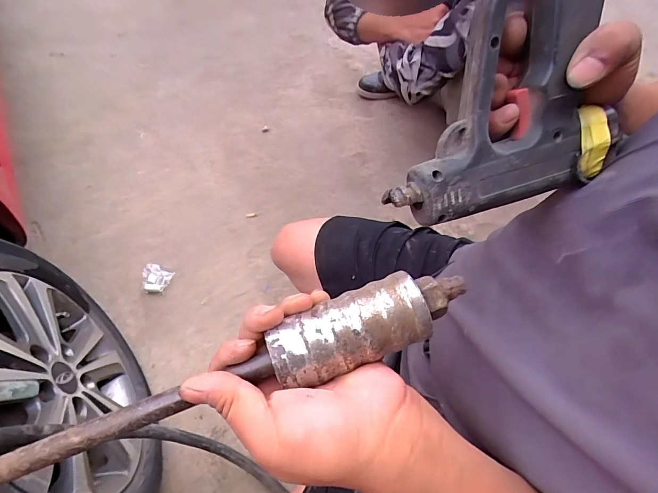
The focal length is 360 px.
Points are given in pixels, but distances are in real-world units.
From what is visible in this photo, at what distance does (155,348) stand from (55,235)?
48.3 cm

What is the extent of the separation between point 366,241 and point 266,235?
1.542ft

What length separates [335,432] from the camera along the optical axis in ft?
0.629

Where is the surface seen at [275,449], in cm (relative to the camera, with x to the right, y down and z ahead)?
(-2.8, 10.7, 19.1)

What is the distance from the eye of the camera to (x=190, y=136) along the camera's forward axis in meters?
1.196

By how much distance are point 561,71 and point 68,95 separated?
1486 millimetres

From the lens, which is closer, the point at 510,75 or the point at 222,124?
the point at 510,75

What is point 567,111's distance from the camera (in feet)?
0.863

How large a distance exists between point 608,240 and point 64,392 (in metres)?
0.741

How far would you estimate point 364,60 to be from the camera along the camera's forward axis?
1213 millimetres

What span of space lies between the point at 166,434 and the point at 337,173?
80.3cm

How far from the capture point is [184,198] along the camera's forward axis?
1.095 metres

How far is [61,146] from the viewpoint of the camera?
4.021 ft

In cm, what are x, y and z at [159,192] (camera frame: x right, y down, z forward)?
(-52.1, -16.8, 111.4)

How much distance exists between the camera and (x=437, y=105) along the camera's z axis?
3.759 ft

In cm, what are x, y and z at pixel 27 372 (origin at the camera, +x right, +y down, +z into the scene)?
(-44.3, 18.6, 53.2)

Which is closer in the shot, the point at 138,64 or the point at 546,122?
the point at 546,122

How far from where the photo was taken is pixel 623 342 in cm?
21.2

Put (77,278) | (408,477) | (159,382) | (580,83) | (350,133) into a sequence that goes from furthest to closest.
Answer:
(350,133) > (77,278) > (159,382) > (580,83) > (408,477)

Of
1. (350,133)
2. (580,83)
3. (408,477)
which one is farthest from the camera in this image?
(350,133)

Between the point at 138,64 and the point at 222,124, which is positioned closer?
the point at 222,124

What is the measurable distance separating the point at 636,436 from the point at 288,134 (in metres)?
1.142

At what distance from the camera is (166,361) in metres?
0.897
